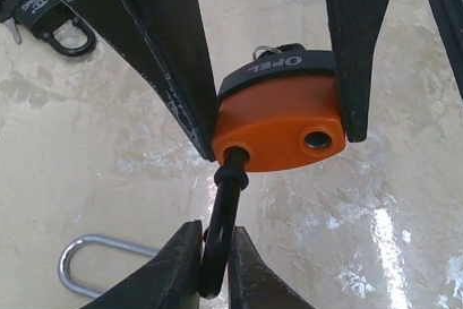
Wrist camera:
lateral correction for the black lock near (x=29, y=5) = left
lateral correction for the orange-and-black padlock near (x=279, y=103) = right
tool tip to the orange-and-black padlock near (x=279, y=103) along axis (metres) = 0.026
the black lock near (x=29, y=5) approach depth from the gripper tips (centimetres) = 32.1
